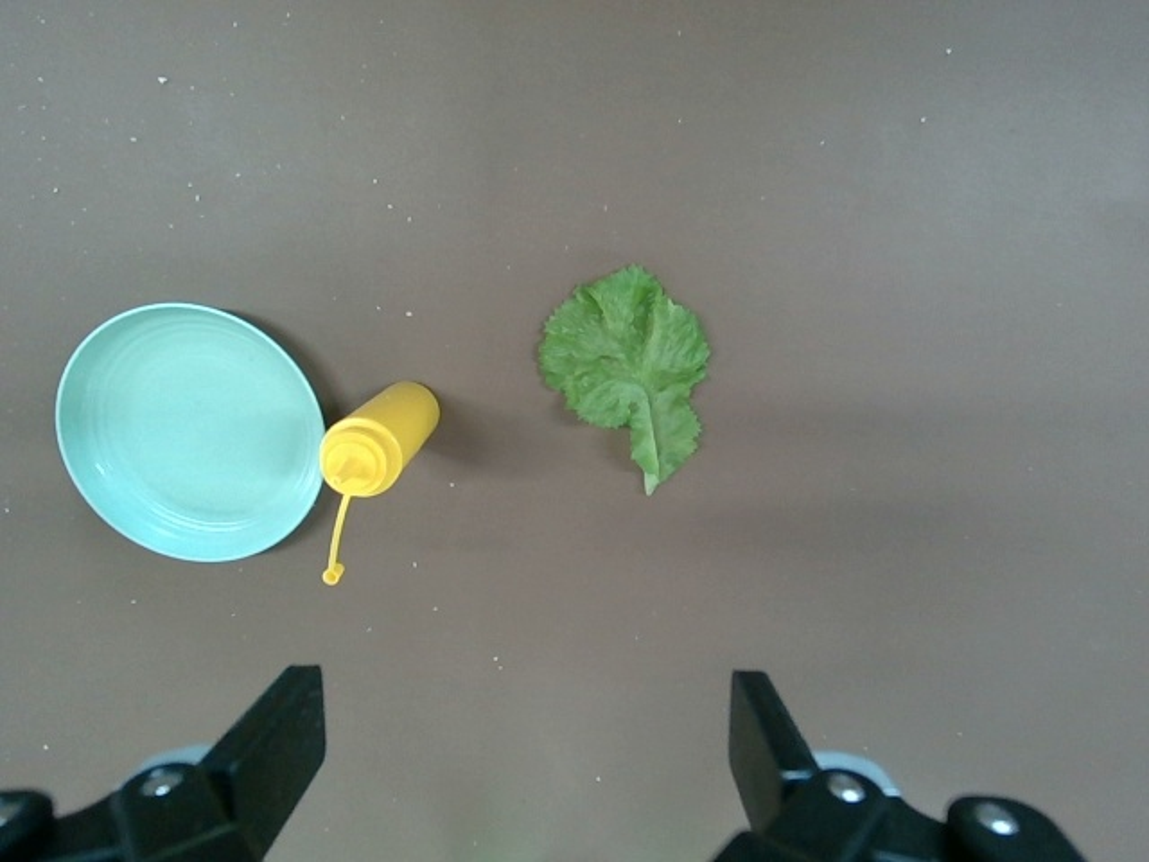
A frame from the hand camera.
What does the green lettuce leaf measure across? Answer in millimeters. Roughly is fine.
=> 144 mm
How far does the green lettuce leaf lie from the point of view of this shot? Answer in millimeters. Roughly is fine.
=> 519 mm
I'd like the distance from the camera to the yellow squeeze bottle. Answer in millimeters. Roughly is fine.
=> 393 mm
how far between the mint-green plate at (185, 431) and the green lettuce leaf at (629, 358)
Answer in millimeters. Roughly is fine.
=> 344 mm
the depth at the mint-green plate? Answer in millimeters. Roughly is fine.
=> 530 mm
